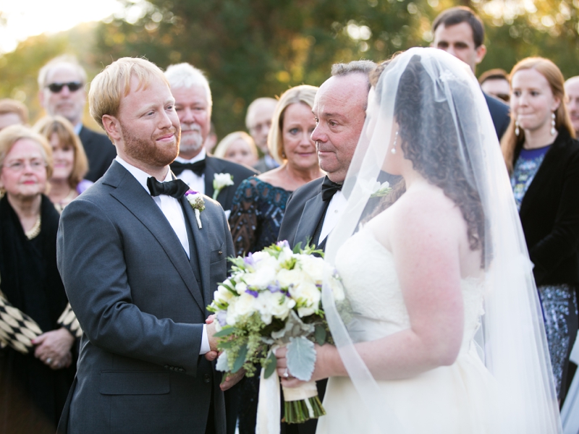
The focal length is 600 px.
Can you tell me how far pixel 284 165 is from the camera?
475cm

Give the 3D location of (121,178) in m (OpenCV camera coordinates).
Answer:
(-0.83, -0.19, 2.96)

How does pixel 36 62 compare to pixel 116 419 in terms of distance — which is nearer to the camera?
pixel 116 419

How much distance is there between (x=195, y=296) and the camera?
2940 millimetres

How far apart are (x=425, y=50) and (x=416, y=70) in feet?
0.53

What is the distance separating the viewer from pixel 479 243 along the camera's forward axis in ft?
8.02

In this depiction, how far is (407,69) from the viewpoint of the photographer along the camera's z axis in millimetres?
2516

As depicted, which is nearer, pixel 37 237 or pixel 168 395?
pixel 168 395

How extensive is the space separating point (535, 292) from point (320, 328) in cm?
111

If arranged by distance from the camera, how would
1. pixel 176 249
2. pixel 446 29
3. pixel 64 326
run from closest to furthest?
1. pixel 176 249
2. pixel 64 326
3. pixel 446 29

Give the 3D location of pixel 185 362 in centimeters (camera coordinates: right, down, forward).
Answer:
(-47, 67, 272)

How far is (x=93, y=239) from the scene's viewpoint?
273 centimetres

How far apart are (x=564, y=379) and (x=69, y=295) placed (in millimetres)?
3665

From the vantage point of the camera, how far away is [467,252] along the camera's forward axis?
95.2 inches

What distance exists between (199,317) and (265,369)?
0.63 metres

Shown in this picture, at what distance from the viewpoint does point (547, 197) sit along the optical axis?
458 centimetres

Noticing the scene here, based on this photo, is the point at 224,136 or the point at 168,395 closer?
the point at 168,395

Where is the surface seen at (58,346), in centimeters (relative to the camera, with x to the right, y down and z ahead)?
(-170, 95, 440)

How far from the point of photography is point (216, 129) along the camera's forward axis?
1836 cm

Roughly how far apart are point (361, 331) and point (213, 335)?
2.10 ft

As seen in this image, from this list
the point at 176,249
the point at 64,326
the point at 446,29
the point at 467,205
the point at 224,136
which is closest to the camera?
the point at 467,205

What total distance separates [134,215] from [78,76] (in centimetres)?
424

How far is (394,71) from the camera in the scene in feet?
8.34
